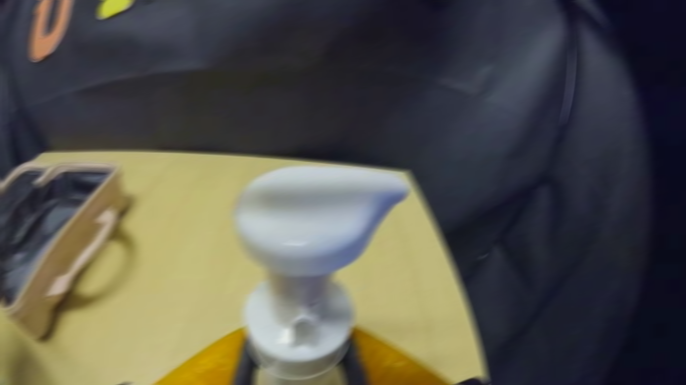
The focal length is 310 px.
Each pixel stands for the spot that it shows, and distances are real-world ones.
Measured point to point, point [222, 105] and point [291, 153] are 18.7cm apart.
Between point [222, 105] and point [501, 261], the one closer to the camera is point [222, 105].
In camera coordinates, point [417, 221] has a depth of 47.6cm.
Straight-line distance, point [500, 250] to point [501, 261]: 3.7cm.
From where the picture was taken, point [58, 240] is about 23.1cm away.
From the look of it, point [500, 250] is 80.1cm from the camera.
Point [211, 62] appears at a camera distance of 50.7cm.
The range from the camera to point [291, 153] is 64.4cm.
